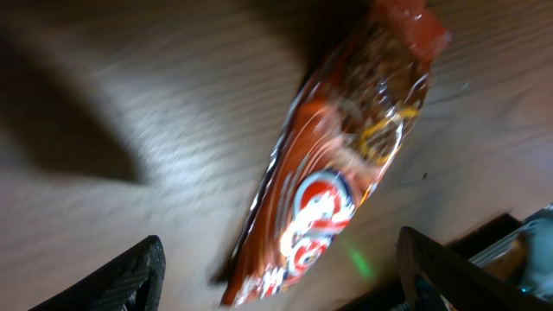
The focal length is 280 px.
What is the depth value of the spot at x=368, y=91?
100 mm
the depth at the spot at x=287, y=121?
123 mm
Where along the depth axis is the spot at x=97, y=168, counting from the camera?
98 mm
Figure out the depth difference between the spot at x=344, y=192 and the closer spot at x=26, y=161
28 mm
